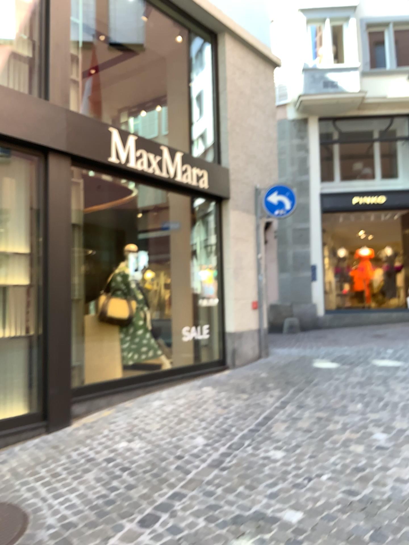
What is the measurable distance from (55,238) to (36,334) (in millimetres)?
932

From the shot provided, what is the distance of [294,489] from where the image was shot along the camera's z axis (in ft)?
9.51

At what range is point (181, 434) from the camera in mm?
4031

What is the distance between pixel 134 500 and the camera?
295 centimetres

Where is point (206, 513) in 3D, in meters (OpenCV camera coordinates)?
(0.01, 1.43, 2.72)

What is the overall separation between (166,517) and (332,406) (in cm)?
229

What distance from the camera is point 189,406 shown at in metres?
4.80

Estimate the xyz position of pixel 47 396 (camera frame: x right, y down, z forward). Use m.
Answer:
(-1.51, 1.19, 4.40)

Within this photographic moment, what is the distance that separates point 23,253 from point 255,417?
105 inches

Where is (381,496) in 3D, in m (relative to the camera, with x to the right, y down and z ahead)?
(1.03, 1.32, 2.70)

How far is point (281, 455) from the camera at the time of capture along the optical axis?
11.3 ft

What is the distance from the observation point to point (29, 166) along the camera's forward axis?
441 centimetres

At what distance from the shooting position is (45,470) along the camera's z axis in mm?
3459

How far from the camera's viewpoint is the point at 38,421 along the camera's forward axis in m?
4.38

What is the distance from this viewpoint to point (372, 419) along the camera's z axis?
399 centimetres
